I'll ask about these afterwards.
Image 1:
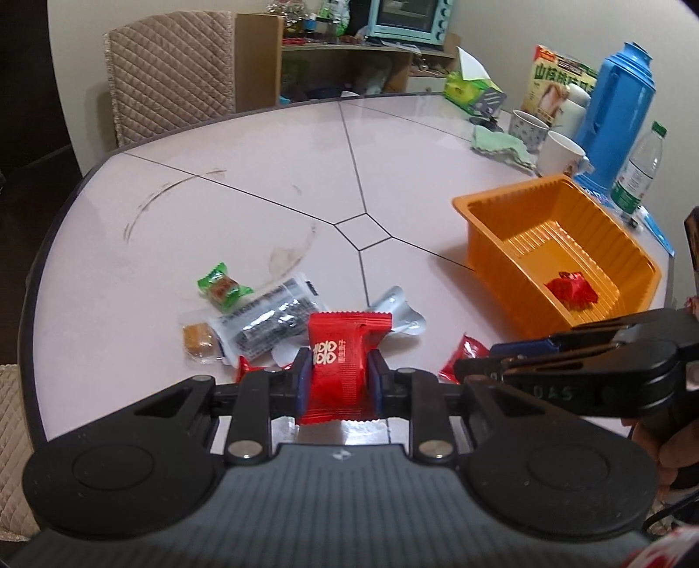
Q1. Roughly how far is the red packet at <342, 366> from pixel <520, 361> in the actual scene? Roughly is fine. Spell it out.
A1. ninety-five millimetres

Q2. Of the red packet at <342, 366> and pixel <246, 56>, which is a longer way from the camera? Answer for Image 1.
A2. pixel <246, 56>

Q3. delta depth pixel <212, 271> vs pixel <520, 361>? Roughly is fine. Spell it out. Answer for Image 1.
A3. one hundred thirty-seven millimetres

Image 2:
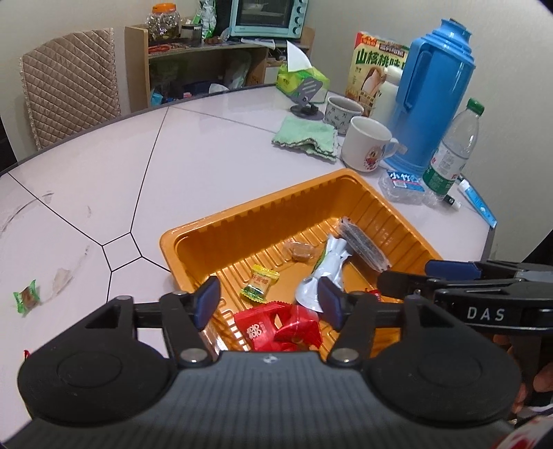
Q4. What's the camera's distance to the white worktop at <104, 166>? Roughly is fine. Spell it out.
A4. three hundred eighty-seven millimetres

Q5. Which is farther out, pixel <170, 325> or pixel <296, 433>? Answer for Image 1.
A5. pixel <170, 325>

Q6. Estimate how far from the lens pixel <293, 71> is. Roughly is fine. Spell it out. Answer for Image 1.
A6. one thousand two hundred forty-six millimetres

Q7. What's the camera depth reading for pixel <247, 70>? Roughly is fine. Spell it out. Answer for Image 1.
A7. one thousand thirty-six millimetres

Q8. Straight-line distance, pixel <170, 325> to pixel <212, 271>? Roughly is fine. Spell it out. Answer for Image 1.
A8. sixty-seven millimetres

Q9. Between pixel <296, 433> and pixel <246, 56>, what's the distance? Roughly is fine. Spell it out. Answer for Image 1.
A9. one thousand two hundred eighty-six millimetres

